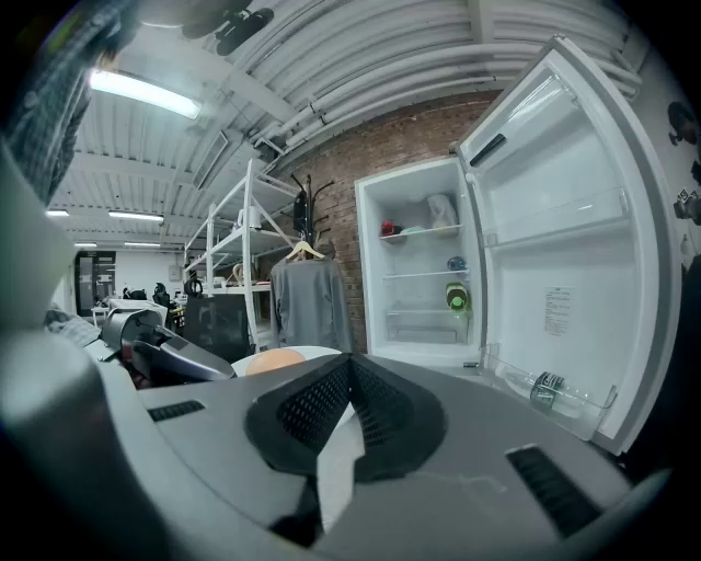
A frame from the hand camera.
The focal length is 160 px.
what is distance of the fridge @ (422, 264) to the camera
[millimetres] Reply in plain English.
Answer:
The fridge @ (422, 264) sits about 971 mm away.
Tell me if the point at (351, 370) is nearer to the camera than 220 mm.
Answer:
Yes
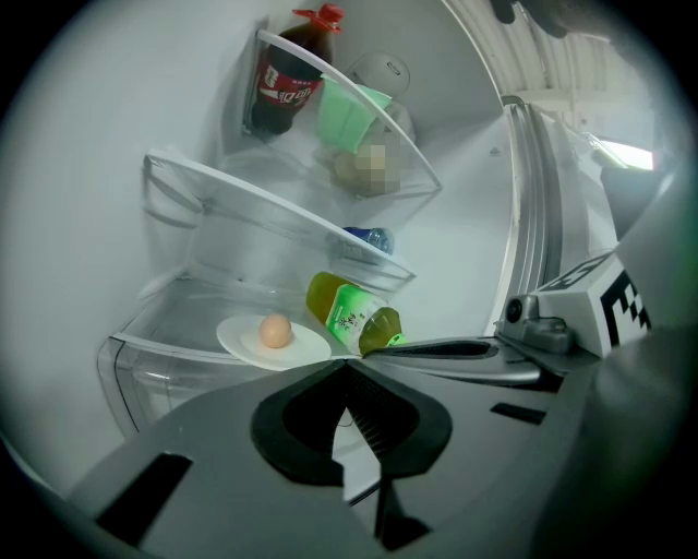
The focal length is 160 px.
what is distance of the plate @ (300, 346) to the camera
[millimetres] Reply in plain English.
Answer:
The plate @ (300, 346) sits about 220 mm away.
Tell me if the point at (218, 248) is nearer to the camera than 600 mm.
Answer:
Yes
